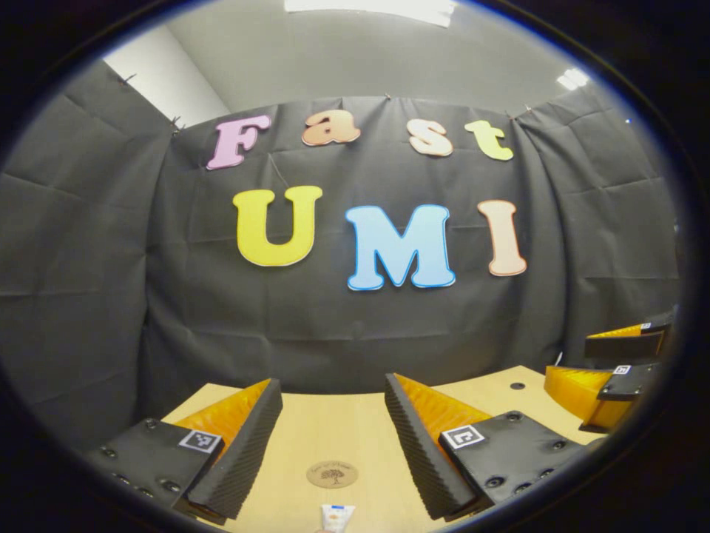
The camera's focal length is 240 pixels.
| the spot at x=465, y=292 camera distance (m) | 0.88 |
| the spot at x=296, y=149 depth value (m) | 1.02 |
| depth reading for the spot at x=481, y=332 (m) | 0.85 |
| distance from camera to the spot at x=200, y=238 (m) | 0.89 |
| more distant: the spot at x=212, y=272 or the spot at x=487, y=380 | spot at x=212, y=272 |
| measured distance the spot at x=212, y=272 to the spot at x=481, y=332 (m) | 1.16 |
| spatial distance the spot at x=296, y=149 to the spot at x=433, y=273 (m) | 0.92 |
